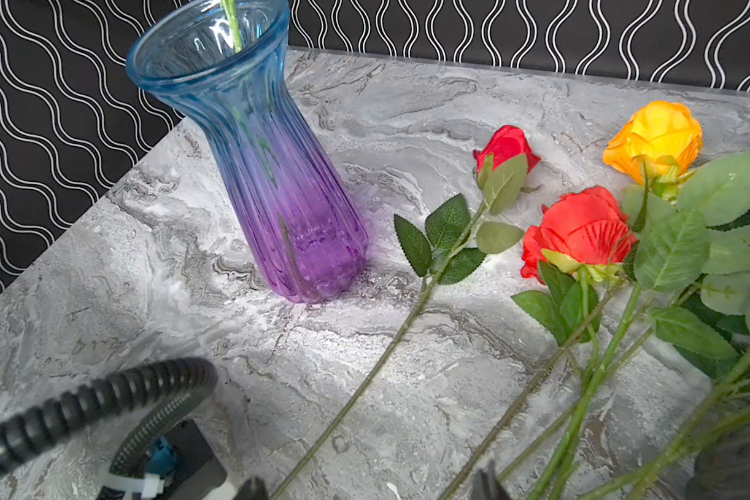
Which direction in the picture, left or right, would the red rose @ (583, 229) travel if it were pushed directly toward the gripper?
left
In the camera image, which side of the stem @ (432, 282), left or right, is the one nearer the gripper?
left
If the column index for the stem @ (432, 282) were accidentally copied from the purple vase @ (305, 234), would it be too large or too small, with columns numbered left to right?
too small
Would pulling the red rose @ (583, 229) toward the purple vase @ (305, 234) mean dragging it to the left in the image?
yes
